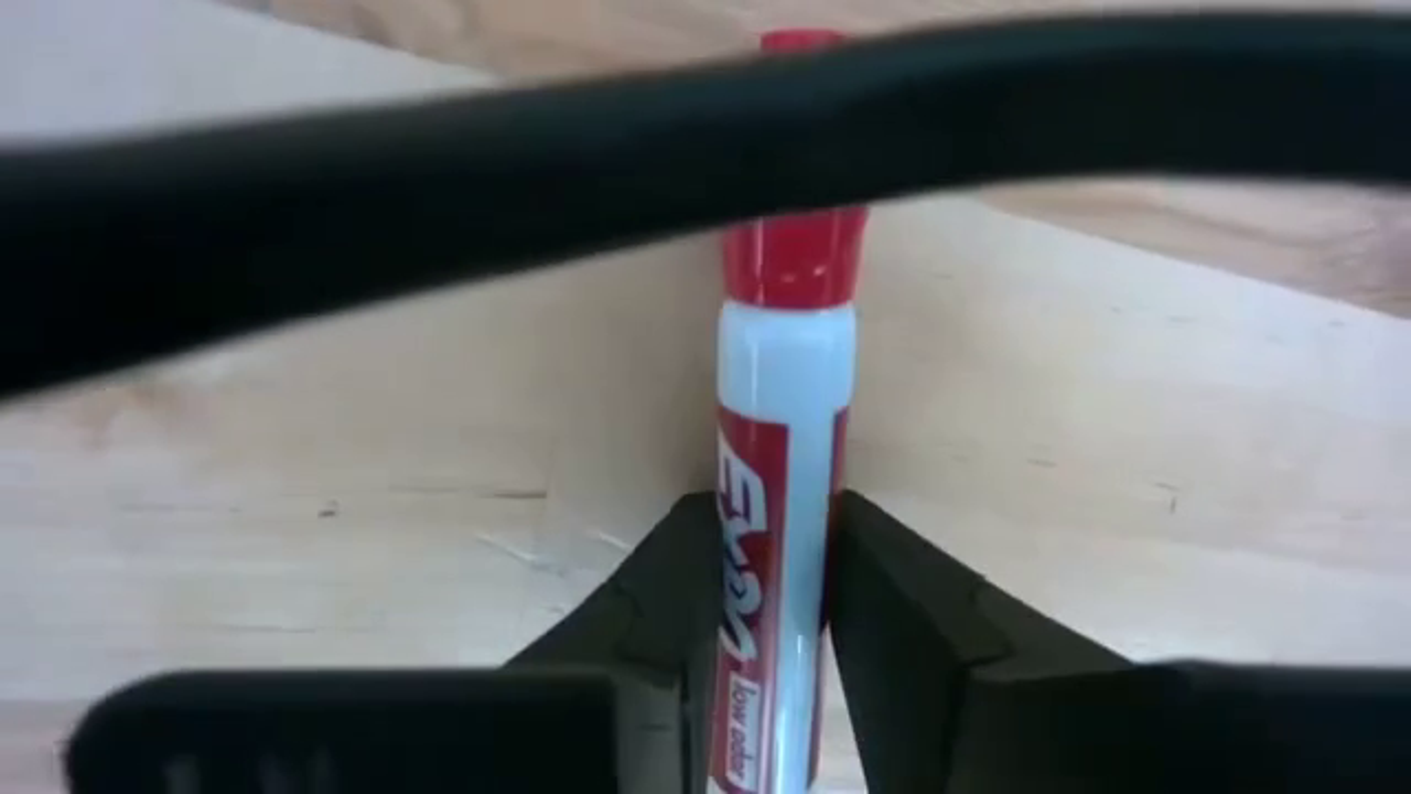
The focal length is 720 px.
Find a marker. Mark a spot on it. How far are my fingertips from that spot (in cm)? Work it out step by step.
Where the fingertips would meet: at (776, 529), depth ≈ 11.0 cm
Marker: at (790, 252), depth ≈ 7.6 cm
Ahead = object depth − fingertip depth = 7.6 − 11.0 = -3.4 cm
Right of the fingertips ≈ -0.2 cm
Down from the fingertips ≈ -3.5 cm
Straight-line distance = √(ahead² + right² + down²) = √((-3.4)² + (-0.2)² + (-3.5)²) = 4.9 cm
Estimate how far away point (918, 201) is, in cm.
7.9
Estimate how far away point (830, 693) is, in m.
0.106
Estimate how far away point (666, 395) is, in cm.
8.5
